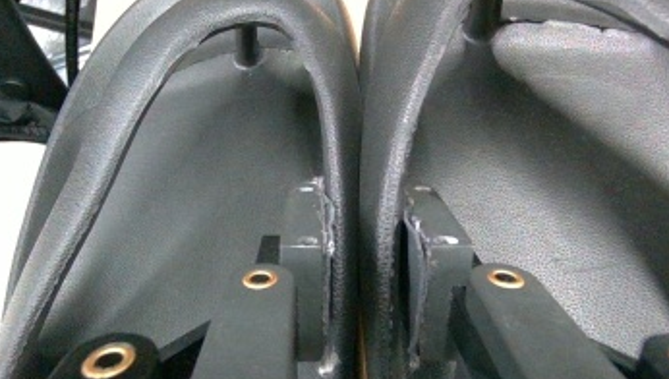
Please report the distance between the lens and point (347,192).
Point (347,192) sits about 11.8 cm away.
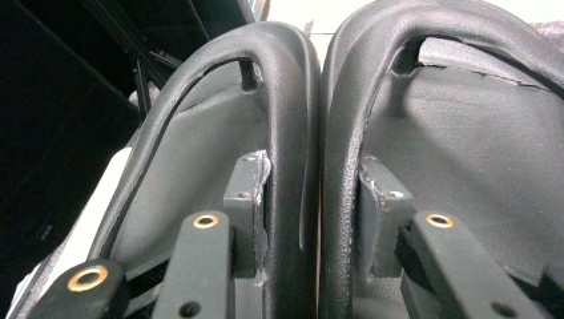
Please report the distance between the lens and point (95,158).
Point (95,158) sits about 97.8 cm away.
